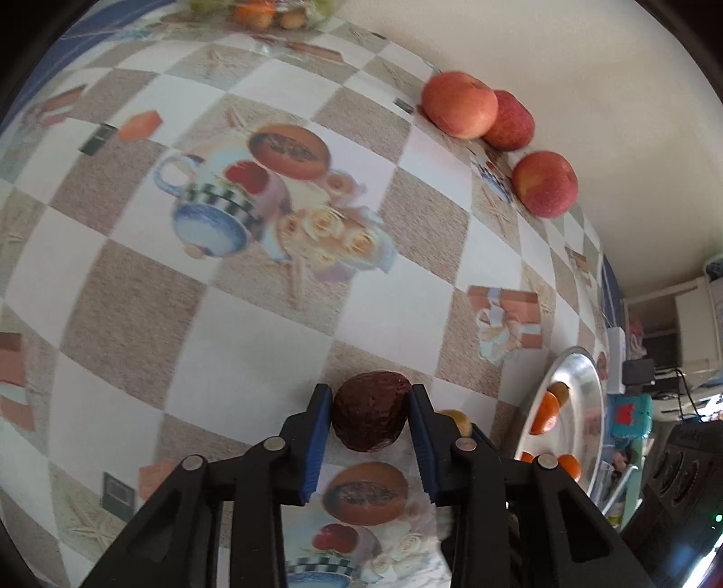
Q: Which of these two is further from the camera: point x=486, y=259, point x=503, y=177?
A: point x=503, y=177
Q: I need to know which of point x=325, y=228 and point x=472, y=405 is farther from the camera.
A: point x=472, y=405
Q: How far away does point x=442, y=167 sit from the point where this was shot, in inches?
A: about 7.3 inches
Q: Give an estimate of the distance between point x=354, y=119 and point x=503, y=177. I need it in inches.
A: about 6.9 inches
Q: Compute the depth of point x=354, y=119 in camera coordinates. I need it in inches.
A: about 6.2 inches
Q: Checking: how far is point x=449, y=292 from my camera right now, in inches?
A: about 6.7 inches
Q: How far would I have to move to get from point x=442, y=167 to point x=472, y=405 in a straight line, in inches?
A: about 6.9 inches
